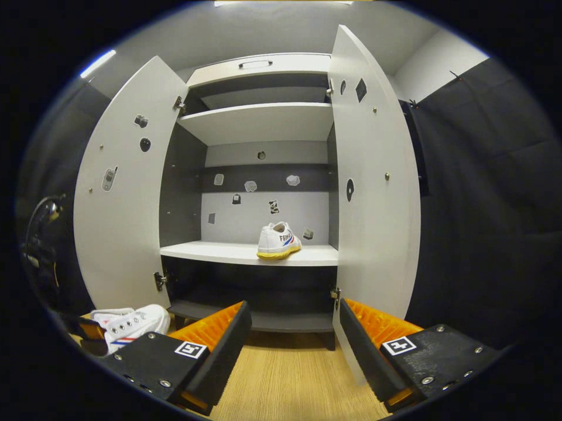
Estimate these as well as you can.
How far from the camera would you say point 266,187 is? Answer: Roughly 27.5 inches from the viewpoint.
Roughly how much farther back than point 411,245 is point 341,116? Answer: Point 341,116 sits 8.7 inches further back.
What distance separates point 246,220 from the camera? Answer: I'd estimate 27.4 inches.
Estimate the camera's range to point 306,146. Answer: Approximately 27.4 inches.
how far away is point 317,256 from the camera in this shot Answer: Estimated at 17.3 inches.
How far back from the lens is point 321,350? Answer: It's 15.3 inches away.
